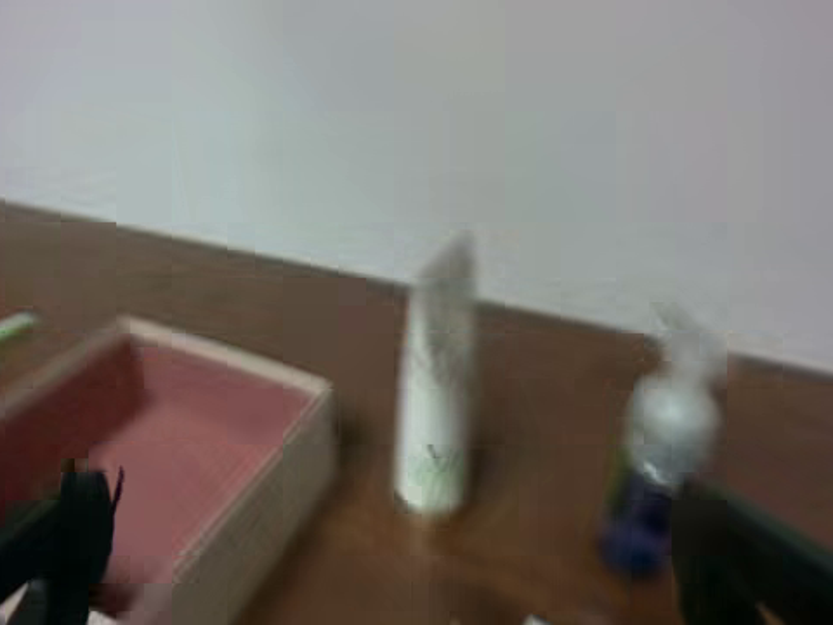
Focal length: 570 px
If the tube at <436, 391> is pushed straight away from the bottle at <655, 460>, which way does the tube at <436, 391> slide in the image, left or right? Answer: left
Looking from the camera, on which side of the tube at <436, 391> would you fail to find the bottle at <655, 460>, right or left? Answer: left
